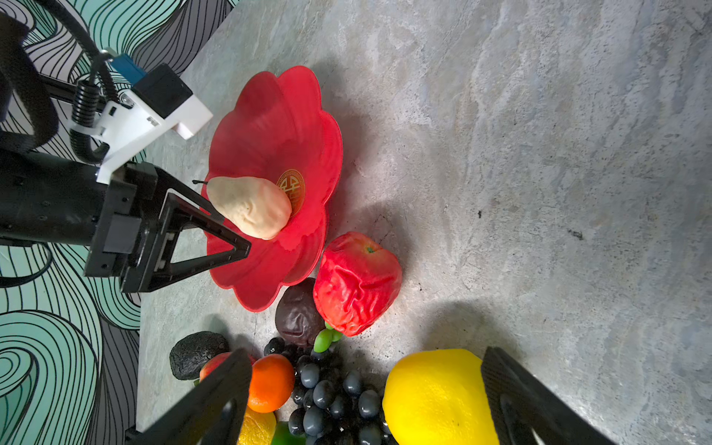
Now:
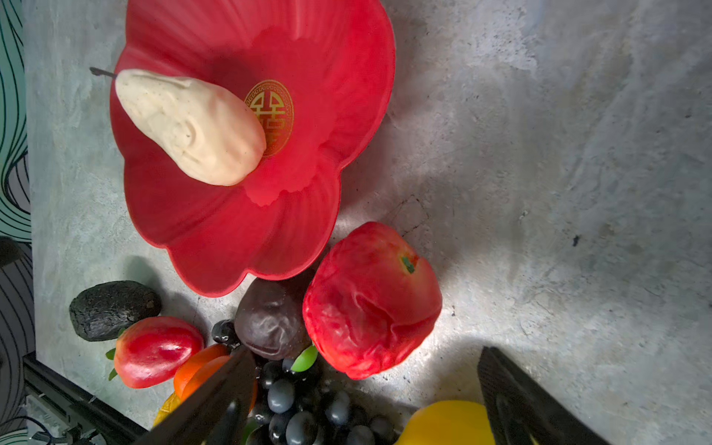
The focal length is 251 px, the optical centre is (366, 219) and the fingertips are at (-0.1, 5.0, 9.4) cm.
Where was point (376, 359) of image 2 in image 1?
[354, 309]
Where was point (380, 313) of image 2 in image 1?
[351, 277]
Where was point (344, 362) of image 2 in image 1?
[337, 317]
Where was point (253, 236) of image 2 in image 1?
[285, 268]
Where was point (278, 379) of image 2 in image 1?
[308, 365]
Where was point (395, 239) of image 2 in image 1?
[361, 237]
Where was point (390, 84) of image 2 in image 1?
[341, 152]
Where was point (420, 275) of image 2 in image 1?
[379, 254]
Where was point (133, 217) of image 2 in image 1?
[212, 273]
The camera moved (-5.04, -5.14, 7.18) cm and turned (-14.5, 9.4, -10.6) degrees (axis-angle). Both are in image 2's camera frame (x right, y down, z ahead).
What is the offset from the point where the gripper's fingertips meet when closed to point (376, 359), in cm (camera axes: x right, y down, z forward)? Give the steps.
Match in image 1: (354, 309)
Lens distortion: small
Without the rotation = (354, 309) rotated by (14.5, -9.4, 10.6) degrees = (304, 236)
Parallax in y = 236 - 359 = -123 px
Pixels from centre = 236 - 219 = 17 px
Depth = (focal length * move down - pixels from centre * move ahead) / parallax = (251 * (-5.14) - 17 * 7.18) / (-123) = (-1290.14 - 122.06) / (-123) = -1412.2 / (-123) = 11.5 cm
Right of the camera ≈ 0.4 cm
Down from the camera ≈ 6.0 cm
Offset = (right, down, depth) - fingertips = (0.4, 6.0, 11.5) - (-0.1, 5.0, 9.4) = (0.5, 1.0, 2.1) cm
Between the fingers? no
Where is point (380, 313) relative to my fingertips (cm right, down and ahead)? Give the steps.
Match in image 1: (351, 277)
Lens distortion: small
Without the rotation = (351, 277) rotated by (14.5, -9.4, 10.6) degrees = (305, 206)
Parallax in y = 206 - 313 = -107 px
Pixels from centre = 206 - 219 = -13 px
Depth = (focal length * move down - pixels from centre * move ahead) / parallax = (251 * (-5.14) - (-13) * 7.18) / (-107) = (-1290.14 - (-93.34)) / (-107) = -1196.8 / (-107) = 11.2 cm
Right of the camera ≈ 0.6 cm
Down from the camera ≈ 4.0 cm
Offset = (right, down, depth) - fingertips = (0.6, 4.0, 11.2) - (-0.1, 5.0, 9.4) = (0.7, -1.0, 1.8) cm
Between the fingers? no
